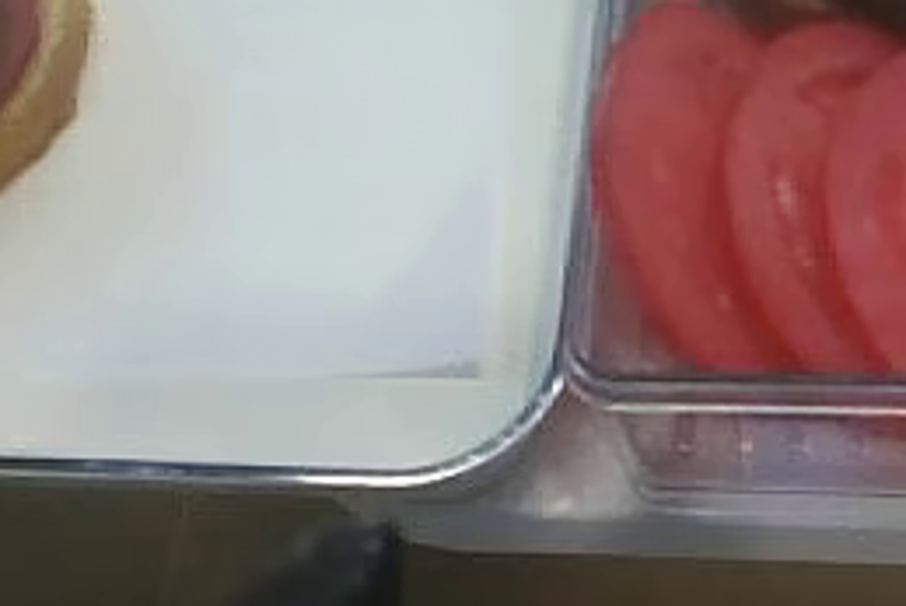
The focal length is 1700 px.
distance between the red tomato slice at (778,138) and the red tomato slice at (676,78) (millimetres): 22
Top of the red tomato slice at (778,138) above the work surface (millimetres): 45
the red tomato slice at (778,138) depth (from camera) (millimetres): 309
